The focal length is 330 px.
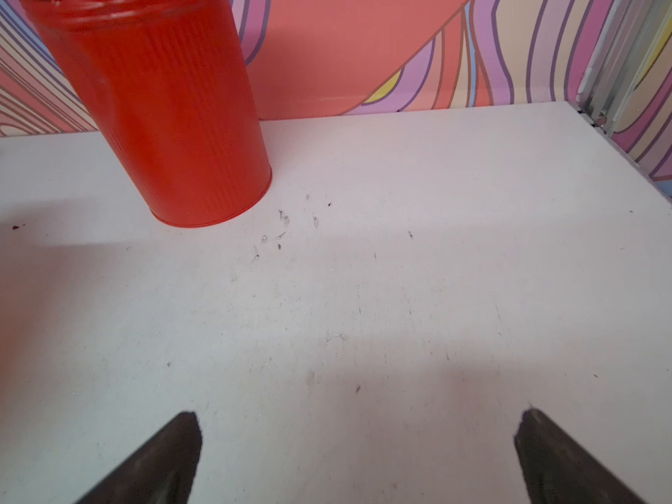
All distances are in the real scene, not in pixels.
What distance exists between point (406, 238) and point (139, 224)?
21.2cm

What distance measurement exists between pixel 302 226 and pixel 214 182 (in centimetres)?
7.0

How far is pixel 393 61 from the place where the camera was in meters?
0.36

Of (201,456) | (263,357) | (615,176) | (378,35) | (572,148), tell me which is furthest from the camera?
(378,35)

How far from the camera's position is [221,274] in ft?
0.78

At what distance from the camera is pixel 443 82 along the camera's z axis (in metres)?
0.37

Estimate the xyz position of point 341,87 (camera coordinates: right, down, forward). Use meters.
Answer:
(0.008, -0.181, 0.384)

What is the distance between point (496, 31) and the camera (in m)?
0.34

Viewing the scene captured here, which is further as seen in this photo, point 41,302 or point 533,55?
point 533,55

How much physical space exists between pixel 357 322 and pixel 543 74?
36.2 centimetres

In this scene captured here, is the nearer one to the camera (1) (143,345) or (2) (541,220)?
(1) (143,345)

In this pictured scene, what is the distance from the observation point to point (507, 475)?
14.5 centimetres

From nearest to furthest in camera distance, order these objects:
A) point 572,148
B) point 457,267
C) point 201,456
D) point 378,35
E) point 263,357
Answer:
1. point 201,456
2. point 263,357
3. point 457,267
4. point 572,148
5. point 378,35

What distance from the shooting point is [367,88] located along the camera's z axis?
38.3 cm

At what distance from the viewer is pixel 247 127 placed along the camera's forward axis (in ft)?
0.82

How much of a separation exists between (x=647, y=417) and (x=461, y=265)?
115 mm

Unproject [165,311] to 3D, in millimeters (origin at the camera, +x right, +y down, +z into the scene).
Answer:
(-107, 35, 221)

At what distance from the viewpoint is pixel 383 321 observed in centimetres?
20.0

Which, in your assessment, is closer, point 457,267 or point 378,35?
point 457,267

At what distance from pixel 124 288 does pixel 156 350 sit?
0.06m

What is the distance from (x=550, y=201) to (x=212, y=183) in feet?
0.85

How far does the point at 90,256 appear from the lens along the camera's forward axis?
10.22 inches

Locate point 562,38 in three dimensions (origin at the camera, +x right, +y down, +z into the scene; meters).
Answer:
(0.247, -0.217, 0.335)
